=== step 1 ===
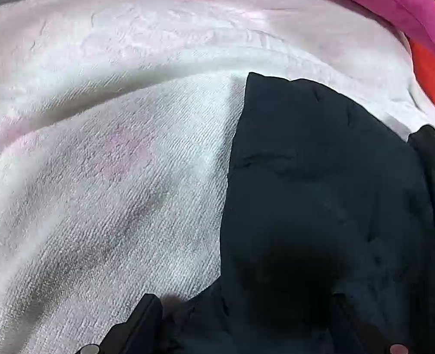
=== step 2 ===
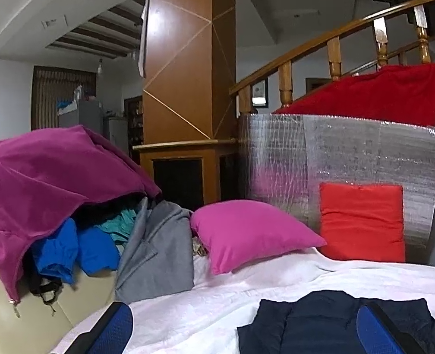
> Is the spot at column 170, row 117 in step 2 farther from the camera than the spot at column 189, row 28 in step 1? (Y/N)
Y
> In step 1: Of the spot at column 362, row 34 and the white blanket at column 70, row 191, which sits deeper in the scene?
spot at column 362, row 34
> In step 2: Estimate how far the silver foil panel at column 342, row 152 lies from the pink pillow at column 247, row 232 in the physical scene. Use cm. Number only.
66.0
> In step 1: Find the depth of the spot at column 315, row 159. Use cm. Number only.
16.7
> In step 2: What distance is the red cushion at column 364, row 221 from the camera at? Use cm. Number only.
98.7
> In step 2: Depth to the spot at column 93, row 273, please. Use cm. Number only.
68.1
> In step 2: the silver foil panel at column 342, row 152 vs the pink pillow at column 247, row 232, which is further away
silver foil panel
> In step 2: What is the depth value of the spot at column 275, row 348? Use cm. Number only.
41.5
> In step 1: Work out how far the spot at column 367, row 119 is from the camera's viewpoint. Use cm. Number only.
20.1
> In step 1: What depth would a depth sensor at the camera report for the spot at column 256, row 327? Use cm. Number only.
11.3
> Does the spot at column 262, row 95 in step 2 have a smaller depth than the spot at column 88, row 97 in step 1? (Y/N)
N
